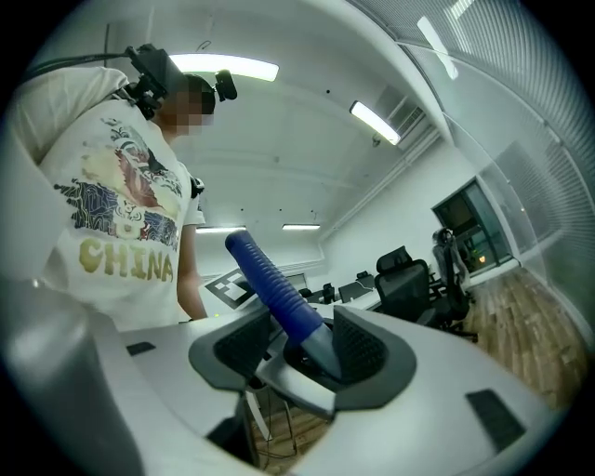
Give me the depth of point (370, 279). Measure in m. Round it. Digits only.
2.2
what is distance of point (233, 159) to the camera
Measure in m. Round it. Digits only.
2.4
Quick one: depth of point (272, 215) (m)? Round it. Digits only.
4.3
